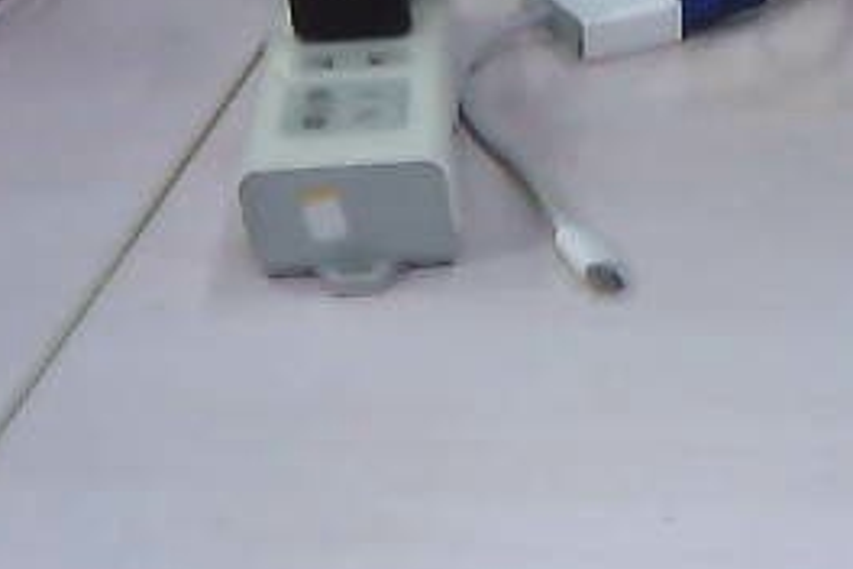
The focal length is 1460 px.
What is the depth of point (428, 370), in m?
0.371
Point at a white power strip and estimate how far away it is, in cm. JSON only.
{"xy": [353, 134], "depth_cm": 39.7}
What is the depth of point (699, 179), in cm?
44.4
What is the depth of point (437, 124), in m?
0.404
